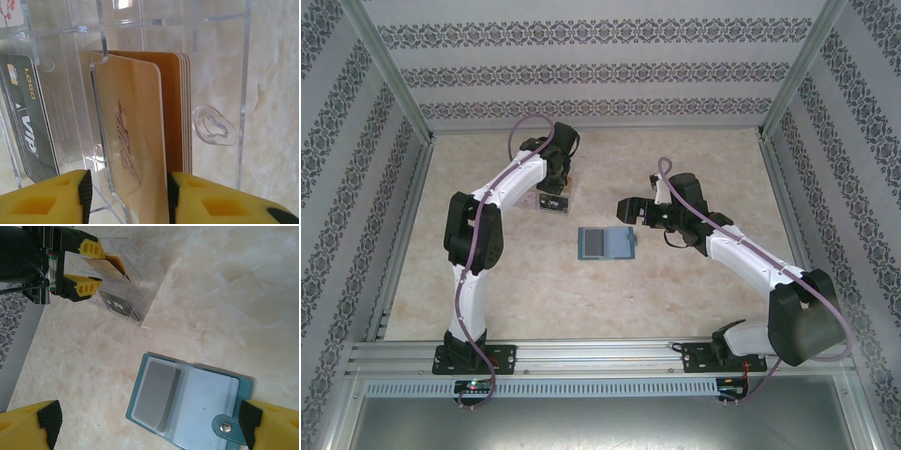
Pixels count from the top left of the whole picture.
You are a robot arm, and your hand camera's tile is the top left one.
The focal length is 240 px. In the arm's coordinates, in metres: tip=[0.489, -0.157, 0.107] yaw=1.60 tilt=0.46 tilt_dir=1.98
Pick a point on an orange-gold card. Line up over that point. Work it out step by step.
Orange-gold card: at (137, 148)
Where the gripper would land: (118, 167)
Offset right in the picture ≈ 0.004 m
Offset up in the picture ≈ 0.014 m
Picture right, in the arm's axes = (cos(yaw), sin(yaw)) = (cos(1.60), sin(1.60)) = (-0.029, 1.000)
Picture up, in the arm's axes = (-sin(yaw), cos(yaw)) = (-1.000, -0.029)
Move = offset right × picture right + offset up × picture up = 0.004 × (-0.029, 1.000) + 0.014 × (-1.000, -0.029) = (-0.014, 0.004) m
Goal = tip + move = (0.489, -0.157) + (-0.014, 0.004) = (0.475, -0.153) m
Distance to move = √((-0.014)² + 0.004²) = 0.015 m
Lined up before the move (within 0.02 m)? 0.015 < 0.02, so yes
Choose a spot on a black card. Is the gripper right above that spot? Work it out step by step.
Black card: at (28, 123)
Where the gripper would land: (118, 167)
Offset right in the picture ≈ -0.033 m
Offset up in the picture ≈ 0.006 m
Picture right, in the arm's axes = (cos(yaw), sin(yaw)) = (cos(1.60), sin(1.60)) = (-0.029, 1.000)
Picture up, in the arm's axes = (-sin(yaw), cos(yaw)) = (-1.000, -0.029)
Move = offset right × picture right + offset up × picture up = -0.033 × (-0.029, 1.000) + 0.006 × (-1.000, -0.029) = (-0.005, -0.033) m
Goal = tip + move = (0.489, -0.157) + (-0.005, -0.033) = (0.484, -0.190) m
Distance to move = √((-0.005)² + (-0.033)²) = 0.033 m
Lined up (within 0.02 m)? 0.033 ≥ 0.02, so no
